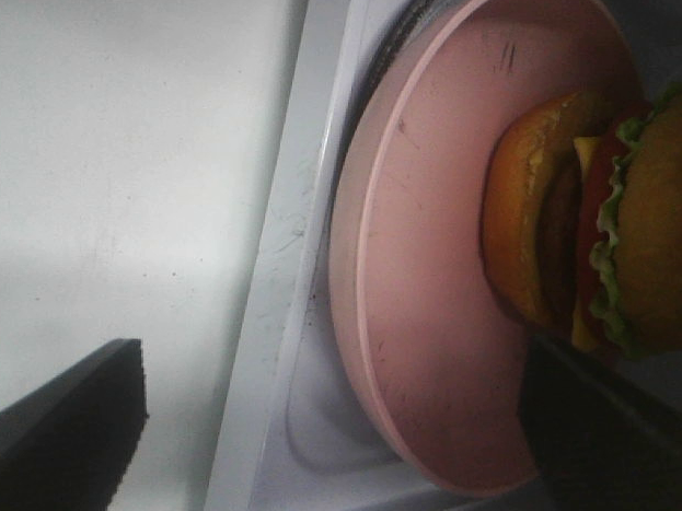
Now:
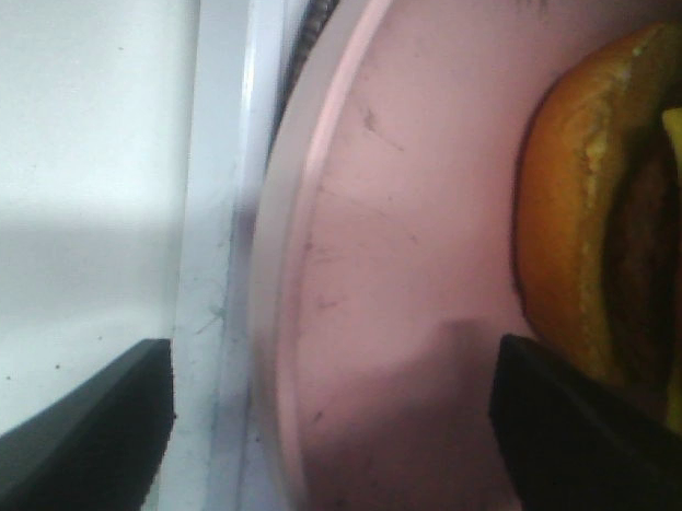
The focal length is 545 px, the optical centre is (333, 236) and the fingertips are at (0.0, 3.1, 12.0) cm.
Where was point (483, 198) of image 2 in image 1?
[463, 186]
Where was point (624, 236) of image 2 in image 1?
[549, 214]
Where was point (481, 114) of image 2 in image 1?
[465, 131]
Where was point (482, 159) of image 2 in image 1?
[464, 160]
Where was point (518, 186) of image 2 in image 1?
[486, 184]
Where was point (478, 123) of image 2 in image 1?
[463, 136]
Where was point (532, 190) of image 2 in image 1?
[495, 185]
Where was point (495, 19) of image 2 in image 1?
[479, 76]
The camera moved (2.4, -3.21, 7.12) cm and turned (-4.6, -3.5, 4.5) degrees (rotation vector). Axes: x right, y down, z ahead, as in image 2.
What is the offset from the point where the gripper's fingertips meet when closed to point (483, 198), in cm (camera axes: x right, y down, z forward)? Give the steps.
Same point in image 1: (463, 186)
Lens distortion: small
Without the rotation = (463, 186) rotated by (4.6, 3.5, -4.5) degrees = (494, 129)
Disparity in y = 129 - 198 = -69 px
Pixels from centre = 129 - 236 = -107 px
Depth = (focal length · move down - pixels from centre · move ahead) / disparity = (545 · (-3.21) - (-107) · 7.12) / (-69) = (-1749.45 - (-761.84)) / (-69) = -987.61 / (-69) = 14.3 cm
Right of the camera = (x - centre x) · depth / focal length = (483 - 333) · 14.3 / 545 = 3.9 cm
Down from the camera = (y - centre y) · depth / focal length = (198 - 236) · 14.3 / 545 = -1.0 cm
Offset = (right, down, depth) - fingertips = (3.9, -1.0, 14.3) - (0.0, 3.1, 12.0) = (3.9, -4.1, 2.3) cm
Would closing now pinch that exact spot? no
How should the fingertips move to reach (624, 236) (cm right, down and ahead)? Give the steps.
Same point in image 1: (549, 214)
Lens distortion: small
Without the rotation = (549, 214) rotated by (4.6, 3.5, -4.5) degrees = (586, 150)
Disparity in y = 150 - 236 = -86 px
Pixels from centre = 150 - 236 = -86 px
Depth = (focal length · move down - pixels from centre · move ahead) / disparity = (545 · (-3.21) - (-86) · 7.12) / (-86) = (-1749.45 - (-612.32)) / (-86) = -1137.13 / (-86) = 13.2 cm
Right of the camera = (x - centre x) · depth / focal length = (624 - 333) · 13.2 / 545 = 7.0 cm
Down from the camera = (y - centre y) · depth / focal length = (236 - 236) · 13.2 / 545 = 0.0 cm
Offset = (right, down, depth) - fingertips = (7.0, 0.0, 13.2) - (0.0, 3.1, 12.0) = (7.0, -3.1, 1.2) cm
Would closing now pinch that exact spot? no
